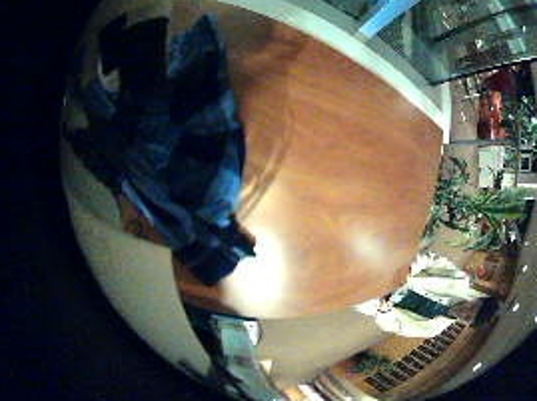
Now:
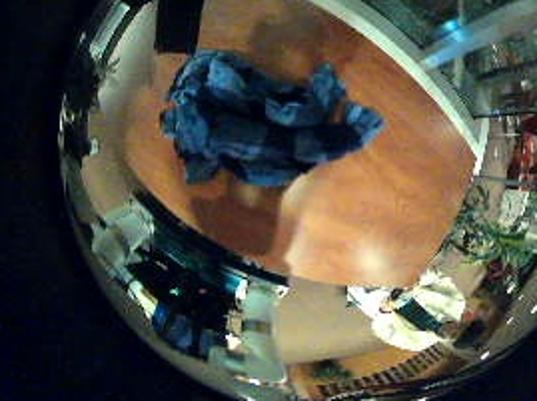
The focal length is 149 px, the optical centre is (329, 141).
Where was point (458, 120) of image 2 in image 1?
[414, 91]
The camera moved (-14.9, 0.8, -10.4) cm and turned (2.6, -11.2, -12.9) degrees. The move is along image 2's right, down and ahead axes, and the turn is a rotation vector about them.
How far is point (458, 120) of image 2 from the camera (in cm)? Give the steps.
Same point in image 1: (414, 91)
Lens distortion: too large to triangulate
Depth by eye ≈ 79.9 cm
